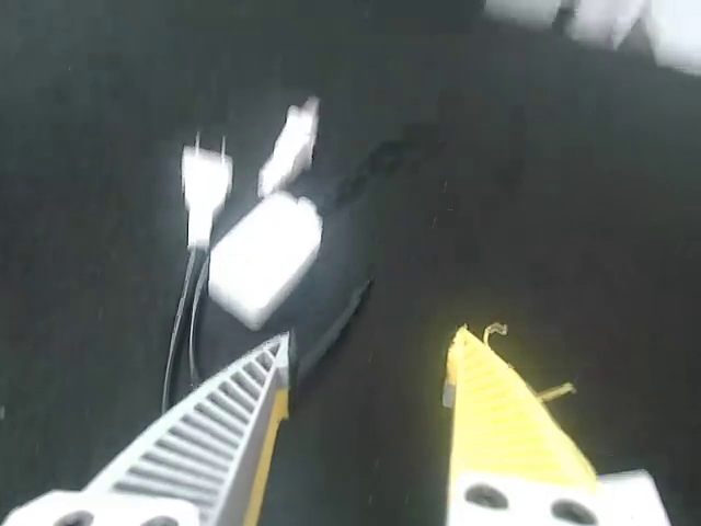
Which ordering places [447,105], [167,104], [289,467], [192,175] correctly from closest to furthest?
[289,467] < [192,175] < [167,104] < [447,105]

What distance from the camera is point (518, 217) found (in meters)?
0.29

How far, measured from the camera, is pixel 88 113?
261 millimetres

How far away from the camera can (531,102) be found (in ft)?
1.14

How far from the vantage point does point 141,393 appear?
194 mm

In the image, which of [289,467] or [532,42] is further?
[532,42]

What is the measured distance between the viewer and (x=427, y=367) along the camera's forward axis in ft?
0.74

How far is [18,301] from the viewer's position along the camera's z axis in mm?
203

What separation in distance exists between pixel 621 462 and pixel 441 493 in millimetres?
86

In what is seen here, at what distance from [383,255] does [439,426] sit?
0.09 meters

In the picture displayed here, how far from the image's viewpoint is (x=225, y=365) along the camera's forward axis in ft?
0.67

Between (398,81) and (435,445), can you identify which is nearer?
(435,445)

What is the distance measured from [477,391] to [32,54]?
0.30 metres

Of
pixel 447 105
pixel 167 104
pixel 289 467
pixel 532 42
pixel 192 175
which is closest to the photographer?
pixel 289 467

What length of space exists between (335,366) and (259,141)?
133 millimetres

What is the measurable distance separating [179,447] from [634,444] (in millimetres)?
219

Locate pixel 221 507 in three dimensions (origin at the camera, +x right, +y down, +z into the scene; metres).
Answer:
(-0.018, 0.038, 0.076)

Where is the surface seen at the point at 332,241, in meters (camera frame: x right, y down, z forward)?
(-0.003, -0.008, 0.250)

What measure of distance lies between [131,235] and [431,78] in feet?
0.73

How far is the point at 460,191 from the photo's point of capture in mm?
288

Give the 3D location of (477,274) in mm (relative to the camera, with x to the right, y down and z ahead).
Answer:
(72, 8, 258)

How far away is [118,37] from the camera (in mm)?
297

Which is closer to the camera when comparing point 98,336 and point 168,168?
point 98,336
